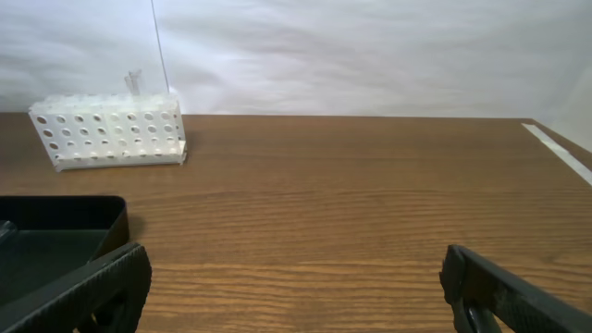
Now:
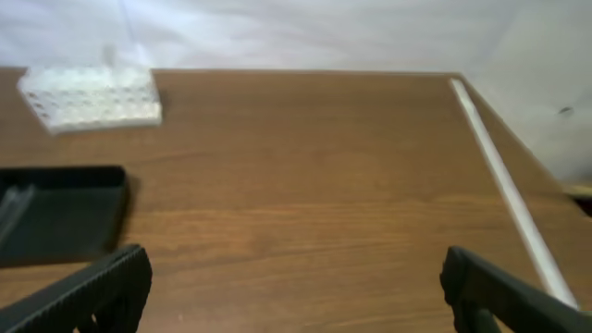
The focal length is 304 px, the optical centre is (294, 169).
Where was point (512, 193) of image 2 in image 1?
out of view
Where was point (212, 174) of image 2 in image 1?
[239, 217]
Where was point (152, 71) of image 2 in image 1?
[183, 115]
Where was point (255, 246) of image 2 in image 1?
[298, 320]
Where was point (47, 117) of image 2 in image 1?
[55, 148]
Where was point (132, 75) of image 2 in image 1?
[157, 101]
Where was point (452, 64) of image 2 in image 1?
[521, 107]
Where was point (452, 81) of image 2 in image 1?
[525, 126]
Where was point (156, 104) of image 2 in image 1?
[181, 141]
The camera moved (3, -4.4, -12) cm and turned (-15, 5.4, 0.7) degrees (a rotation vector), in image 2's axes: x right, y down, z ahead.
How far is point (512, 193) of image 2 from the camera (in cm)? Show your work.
Match in image 1: out of view, so can't triangulate
Depth by eye ≈ 50.4 cm
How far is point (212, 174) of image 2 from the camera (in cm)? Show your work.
Match in image 1: (239, 217)
Lens distortion: small
Corrected for the turn = (239, 217) rotated by (15, -5.4, -0.7) degrees = (209, 138)
Disparity in y = 138 - 174 = -36 px
Pixels from centre = 138 - 169 = -31 px
Depth = (focal length * move down - pixels from centre * move ahead) / disparity = (304 * (-4.4) - (-31) * (-12)) / (-36) = (-1337.6 - 372) / (-36) = -1709.6 / (-36) = 47.5 cm
